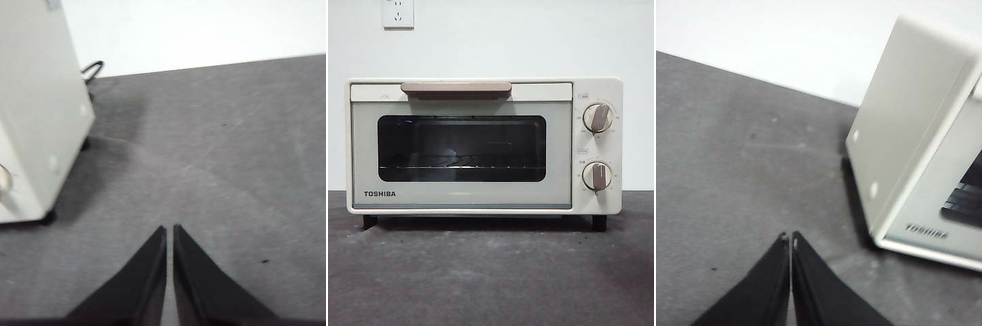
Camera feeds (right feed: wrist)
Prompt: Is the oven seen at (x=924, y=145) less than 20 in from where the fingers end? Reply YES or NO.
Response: YES.

